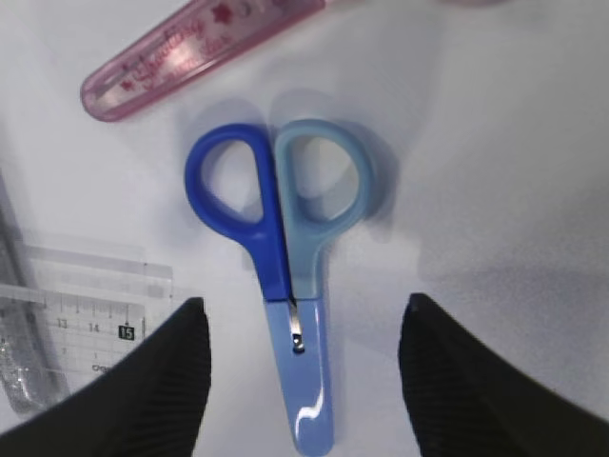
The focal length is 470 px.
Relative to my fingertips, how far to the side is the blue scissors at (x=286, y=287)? Left: 0.004 m.
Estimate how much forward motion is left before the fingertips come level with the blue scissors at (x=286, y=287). About 0.021 m.
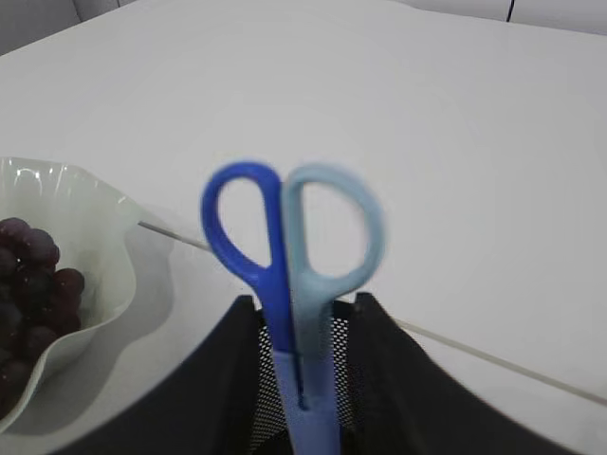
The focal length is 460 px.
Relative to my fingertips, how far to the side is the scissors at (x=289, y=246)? Left: 0.003 m.
